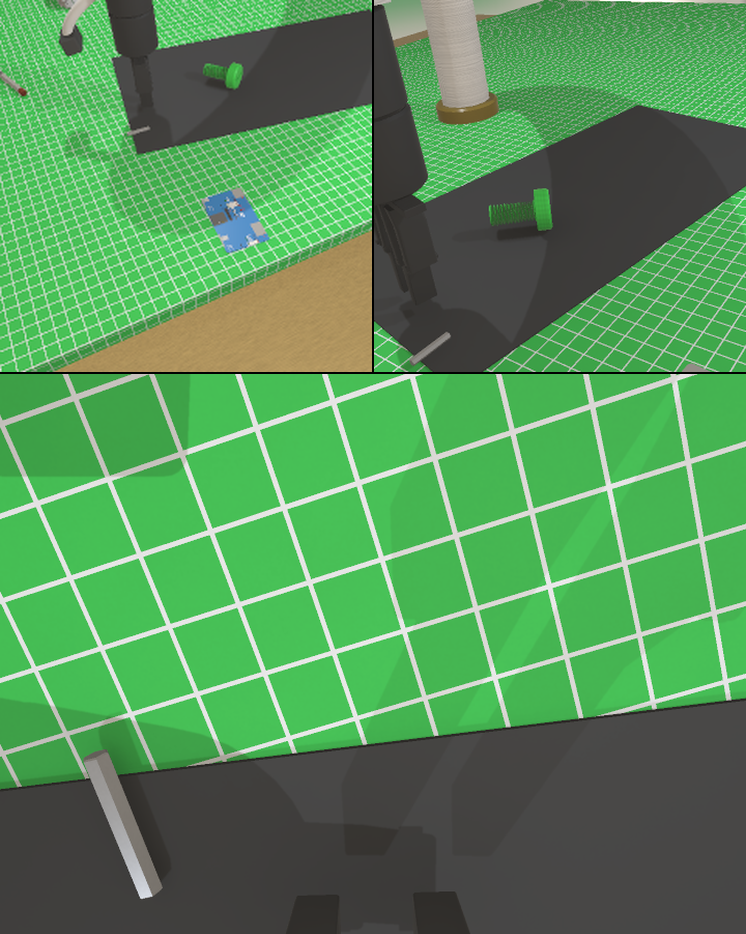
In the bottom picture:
depth reading for point <19, 783>: 12.4 cm.
depth of point <84, 715>: 12.0 cm.
depth at point <170, 784>: 12.3 cm.
point <705, 701> range from camera: 11.8 cm.
camera depth of point <745, 671>: 11.7 cm.
depth reading for point <5, 622>: 11.5 cm.
measured depth of point <163, 721>: 12.0 cm.
